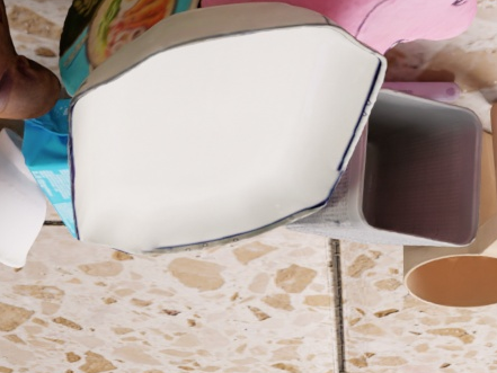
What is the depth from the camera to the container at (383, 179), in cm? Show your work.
Edges: (287, 226), (478, 226)
Real span across the view ≈ 12.8 cm
Span in the image = 478 − 287 = 191 px
Focal length ≈ 1030 px
Distance = focal length × real span / span in the image = 1030 × 12.8 / 191 = 69.0 cm
